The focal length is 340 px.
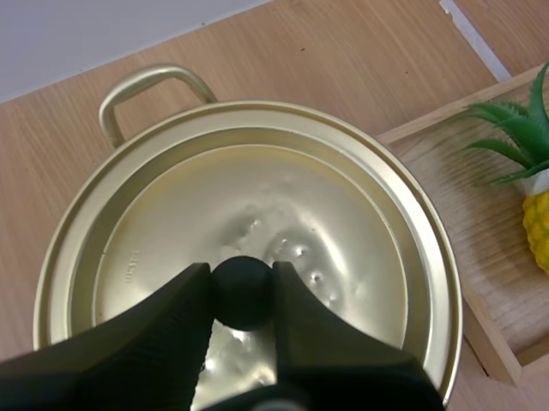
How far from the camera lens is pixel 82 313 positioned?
13.9 cm

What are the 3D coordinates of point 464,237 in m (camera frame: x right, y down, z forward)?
(0.118, 0.021, 0.213)

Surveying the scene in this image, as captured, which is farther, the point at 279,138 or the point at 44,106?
the point at 44,106

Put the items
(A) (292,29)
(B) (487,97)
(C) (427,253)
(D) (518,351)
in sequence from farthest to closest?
(A) (292,29)
(B) (487,97)
(D) (518,351)
(C) (427,253)

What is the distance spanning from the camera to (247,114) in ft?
0.513

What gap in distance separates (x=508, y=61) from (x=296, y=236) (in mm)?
242

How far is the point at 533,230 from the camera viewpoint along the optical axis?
188 millimetres

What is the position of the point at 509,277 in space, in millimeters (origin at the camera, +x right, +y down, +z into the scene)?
(144, 46, 207)

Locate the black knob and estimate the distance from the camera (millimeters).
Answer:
(243, 293), 119 millimeters

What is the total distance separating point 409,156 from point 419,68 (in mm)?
81

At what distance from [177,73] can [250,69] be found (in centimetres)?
11.6

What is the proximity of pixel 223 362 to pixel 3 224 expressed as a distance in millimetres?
190

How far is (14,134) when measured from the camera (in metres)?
0.236

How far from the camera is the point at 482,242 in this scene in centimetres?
21.2

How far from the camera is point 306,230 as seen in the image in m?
0.145

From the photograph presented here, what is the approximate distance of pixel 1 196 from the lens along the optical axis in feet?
0.734

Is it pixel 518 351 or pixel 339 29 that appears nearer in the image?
pixel 518 351

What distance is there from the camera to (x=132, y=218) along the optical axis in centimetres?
15.1
